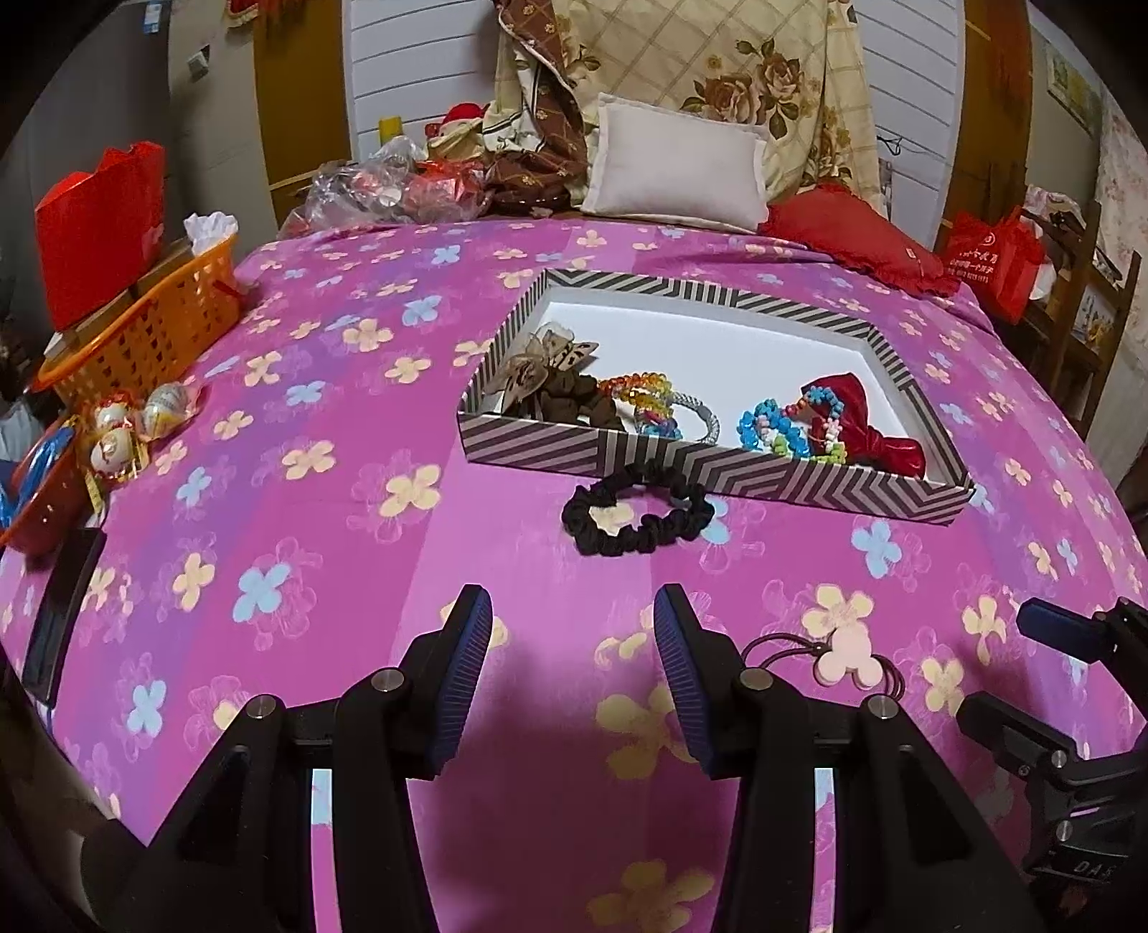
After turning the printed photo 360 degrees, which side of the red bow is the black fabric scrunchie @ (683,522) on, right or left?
left
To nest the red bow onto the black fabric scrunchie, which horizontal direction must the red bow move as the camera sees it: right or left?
left
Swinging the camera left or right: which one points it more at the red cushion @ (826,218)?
right
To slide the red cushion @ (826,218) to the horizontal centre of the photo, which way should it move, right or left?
left
